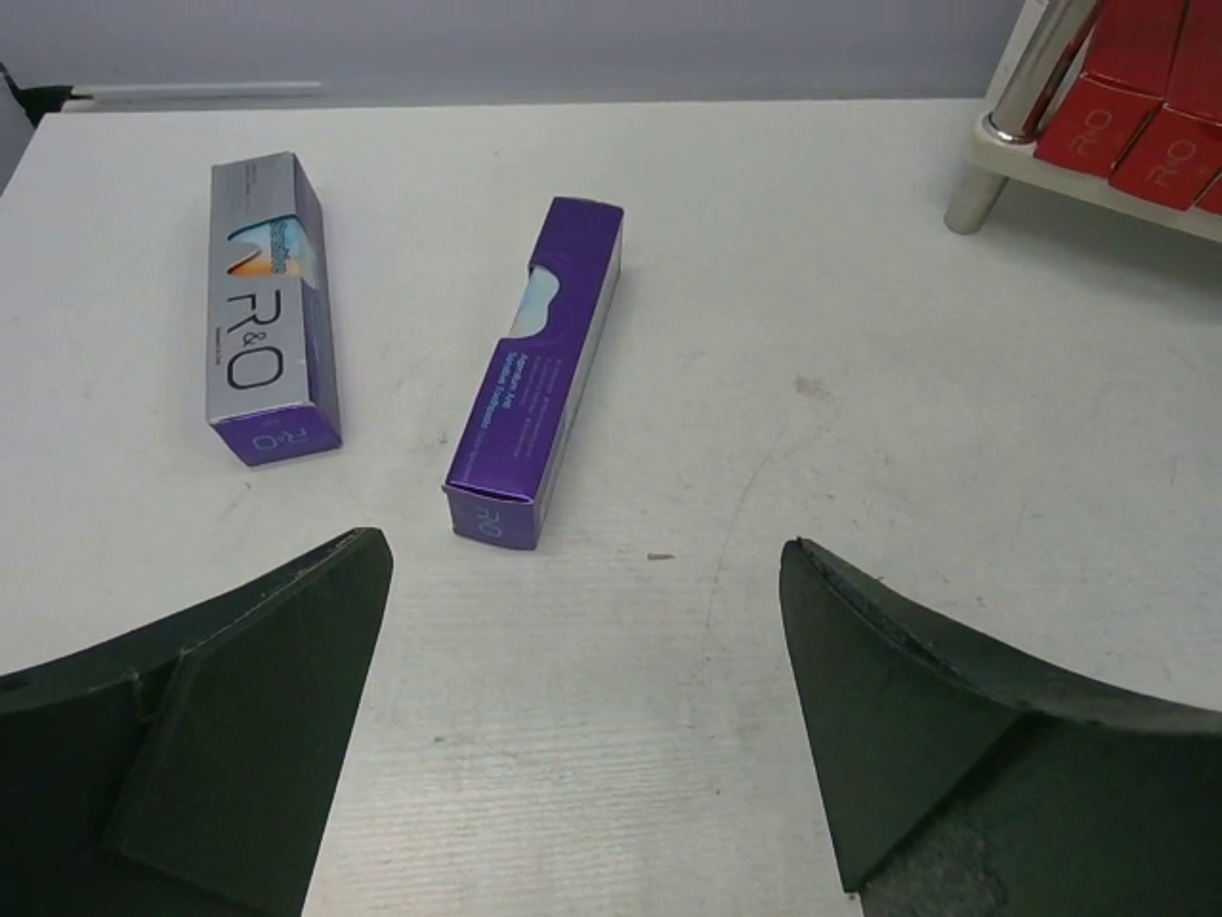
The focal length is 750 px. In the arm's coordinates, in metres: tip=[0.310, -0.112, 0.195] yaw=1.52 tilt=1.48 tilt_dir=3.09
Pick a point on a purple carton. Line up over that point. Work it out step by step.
Purple carton: pixel (516, 438)
Where the gripper would land: (583, 761)
Offset right in the image: about -0.032 m
Offset up in the image: about 0.121 m
Image right, in the arm's axes = (cos(yaw), sin(yaw)) = (cos(1.52), sin(1.52)) = (0.051, 0.999)
Image up, in the arm's axes = (-sin(yaw), cos(yaw)) = (-0.999, 0.051)
Move = offset right * image right + offset up * image up = -0.032 * (0.051, 0.999) + 0.121 * (-0.999, 0.051) = (-0.123, -0.026) m
Goal = tip + move = (0.310, -0.112) + (-0.123, -0.026) = (0.187, -0.138) m
Distance to move = sqrt((-0.123)^2 + (-0.026)^2) = 0.126 m
Lined up to begin with (within 0.02 m)? 0.126 >= 0.02, so no
